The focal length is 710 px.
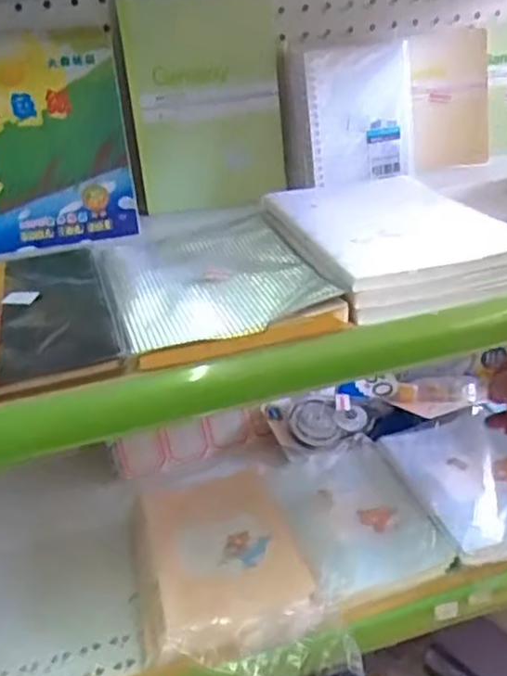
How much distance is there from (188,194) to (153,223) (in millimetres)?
64

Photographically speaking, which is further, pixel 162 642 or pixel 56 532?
pixel 56 532

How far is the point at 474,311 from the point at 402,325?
5.5 centimetres

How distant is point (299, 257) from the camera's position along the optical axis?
53.9cm

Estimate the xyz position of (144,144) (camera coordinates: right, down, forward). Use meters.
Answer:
(-0.108, -0.193, 0.694)

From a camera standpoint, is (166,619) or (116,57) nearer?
(166,619)

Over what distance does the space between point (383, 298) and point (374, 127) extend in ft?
1.02

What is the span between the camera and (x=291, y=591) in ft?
1.93

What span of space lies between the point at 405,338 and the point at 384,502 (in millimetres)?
289

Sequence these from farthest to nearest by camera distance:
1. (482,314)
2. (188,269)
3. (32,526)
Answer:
(32,526) → (188,269) → (482,314)

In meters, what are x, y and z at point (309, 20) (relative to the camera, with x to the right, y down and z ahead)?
(0.057, -0.325, 0.712)

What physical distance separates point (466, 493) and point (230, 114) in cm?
43.8

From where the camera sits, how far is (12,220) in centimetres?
64.3

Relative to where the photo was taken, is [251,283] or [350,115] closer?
[251,283]

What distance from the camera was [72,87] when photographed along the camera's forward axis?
25.01 inches

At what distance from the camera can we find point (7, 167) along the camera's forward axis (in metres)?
0.64

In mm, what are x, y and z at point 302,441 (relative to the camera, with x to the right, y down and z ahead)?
(55, 118, 809)

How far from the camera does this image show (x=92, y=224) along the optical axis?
0.66m

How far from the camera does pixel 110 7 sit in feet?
2.11

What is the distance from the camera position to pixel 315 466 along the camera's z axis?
0.77m

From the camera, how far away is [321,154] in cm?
69.9

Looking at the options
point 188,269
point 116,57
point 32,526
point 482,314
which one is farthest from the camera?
point 32,526

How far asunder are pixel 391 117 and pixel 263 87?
13.5 cm
